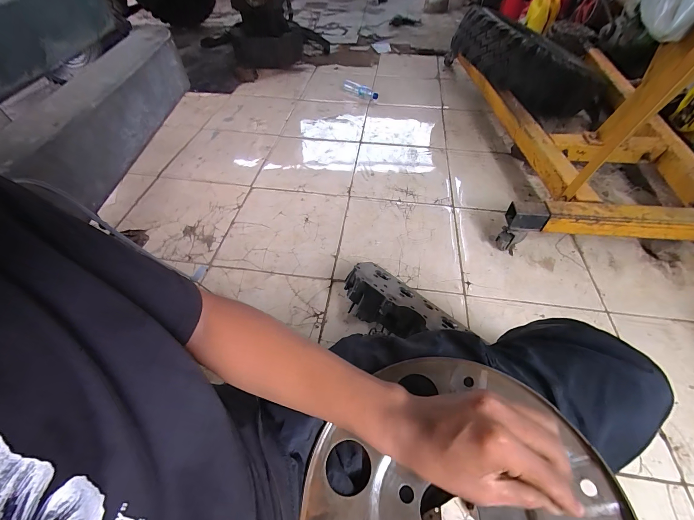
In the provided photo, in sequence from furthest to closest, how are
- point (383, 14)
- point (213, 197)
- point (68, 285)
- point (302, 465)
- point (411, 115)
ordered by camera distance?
point (383, 14), point (411, 115), point (213, 197), point (302, 465), point (68, 285)

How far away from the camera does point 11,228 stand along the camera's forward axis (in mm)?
179

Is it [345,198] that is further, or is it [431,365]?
[345,198]

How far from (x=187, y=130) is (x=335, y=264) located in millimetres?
1050

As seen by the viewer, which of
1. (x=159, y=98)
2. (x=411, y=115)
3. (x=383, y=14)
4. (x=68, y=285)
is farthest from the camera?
(x=383, y=14)

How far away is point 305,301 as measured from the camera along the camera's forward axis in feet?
2.921

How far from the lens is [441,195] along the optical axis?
1.204 m

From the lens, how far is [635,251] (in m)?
0.972

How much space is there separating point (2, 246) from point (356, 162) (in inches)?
49.45

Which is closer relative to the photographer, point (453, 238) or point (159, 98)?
point (159, 98)

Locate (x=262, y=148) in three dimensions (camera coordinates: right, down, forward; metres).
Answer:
(-0.402, -0.529, 1.418)

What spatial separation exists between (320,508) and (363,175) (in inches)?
45.21

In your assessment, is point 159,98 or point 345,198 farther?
point 345,198

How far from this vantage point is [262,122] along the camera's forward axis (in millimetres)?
1474

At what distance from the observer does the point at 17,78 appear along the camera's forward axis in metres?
0.414

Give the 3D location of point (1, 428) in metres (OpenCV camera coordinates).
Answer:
(-0.175, 0.085, 0.151)

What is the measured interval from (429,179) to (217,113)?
1070 mm

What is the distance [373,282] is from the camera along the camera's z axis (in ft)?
2.454

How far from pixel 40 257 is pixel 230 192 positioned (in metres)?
1.038

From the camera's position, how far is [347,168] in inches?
53.13

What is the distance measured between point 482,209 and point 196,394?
112.8cm

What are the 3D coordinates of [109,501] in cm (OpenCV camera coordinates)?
(-15.7, 16.0, 19.8)

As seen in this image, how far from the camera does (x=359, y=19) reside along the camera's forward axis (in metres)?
2.055
